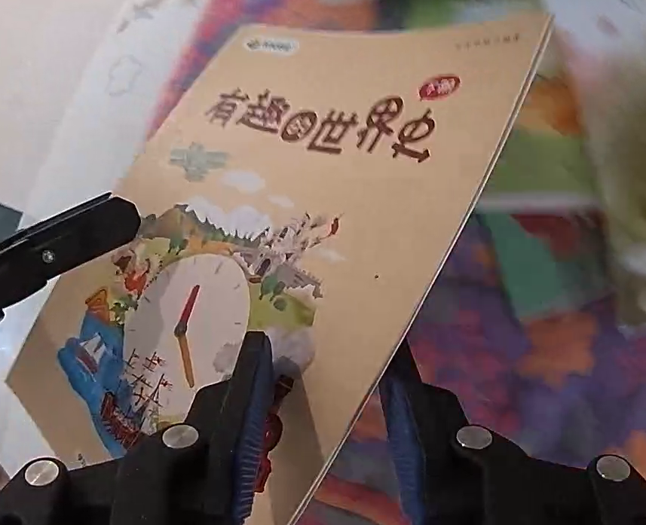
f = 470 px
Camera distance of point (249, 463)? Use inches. 3.3 in
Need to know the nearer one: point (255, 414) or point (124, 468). point (124, 468)
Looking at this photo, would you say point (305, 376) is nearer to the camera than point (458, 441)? no
